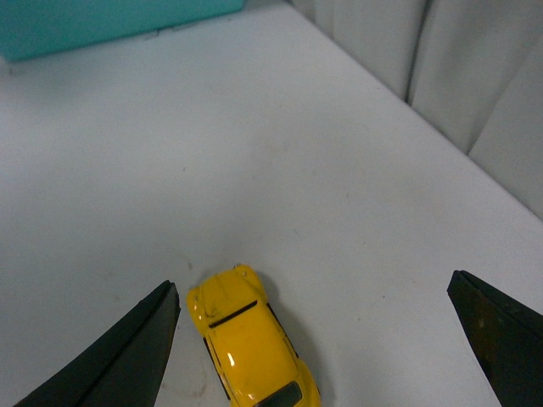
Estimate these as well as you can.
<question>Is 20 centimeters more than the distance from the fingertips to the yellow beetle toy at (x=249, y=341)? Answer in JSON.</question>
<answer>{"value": true}</answer>
